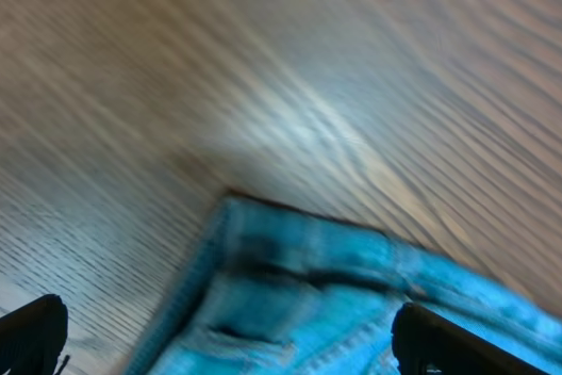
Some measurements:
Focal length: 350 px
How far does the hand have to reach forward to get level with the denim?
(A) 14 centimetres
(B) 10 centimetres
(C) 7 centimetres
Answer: C
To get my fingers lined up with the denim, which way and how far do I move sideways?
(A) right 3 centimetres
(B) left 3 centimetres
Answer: A
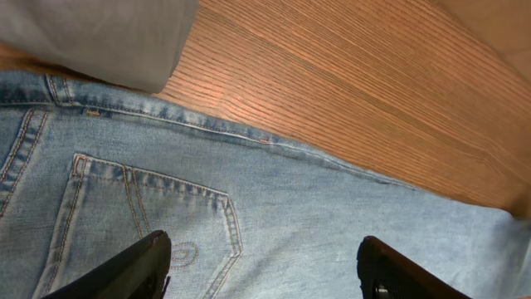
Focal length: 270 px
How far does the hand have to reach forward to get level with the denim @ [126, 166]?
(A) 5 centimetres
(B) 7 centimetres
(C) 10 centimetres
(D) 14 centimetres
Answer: C
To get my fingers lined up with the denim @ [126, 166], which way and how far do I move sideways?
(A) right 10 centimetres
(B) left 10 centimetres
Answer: B
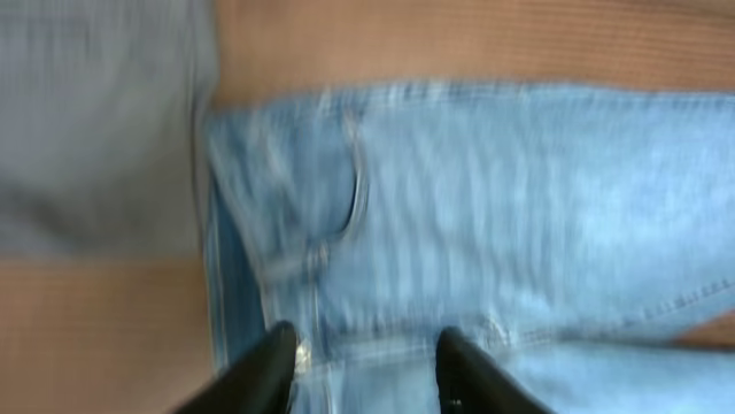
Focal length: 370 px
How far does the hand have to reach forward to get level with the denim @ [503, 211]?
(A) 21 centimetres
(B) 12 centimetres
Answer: A
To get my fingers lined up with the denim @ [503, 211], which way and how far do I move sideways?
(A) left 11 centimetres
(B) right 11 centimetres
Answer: B
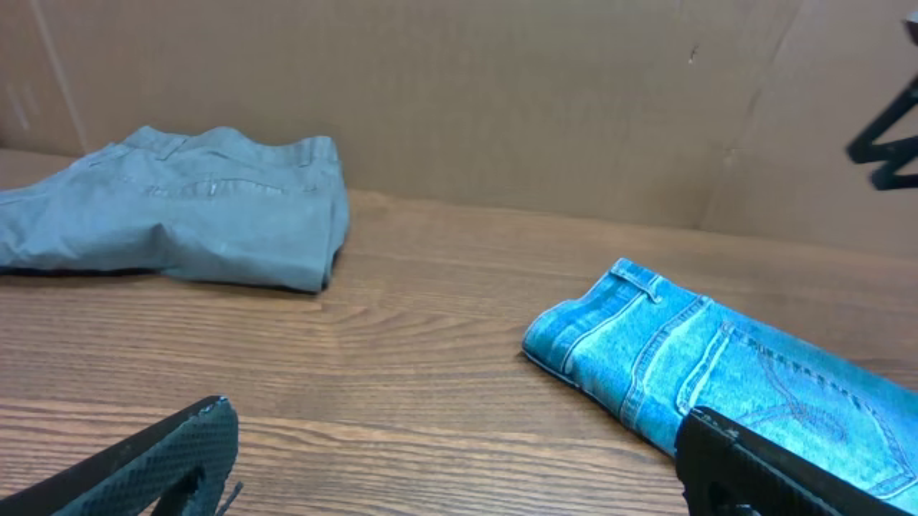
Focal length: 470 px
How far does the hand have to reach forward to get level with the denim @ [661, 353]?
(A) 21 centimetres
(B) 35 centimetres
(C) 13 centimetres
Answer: A
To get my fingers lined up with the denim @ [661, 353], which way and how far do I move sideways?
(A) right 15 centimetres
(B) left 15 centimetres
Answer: A
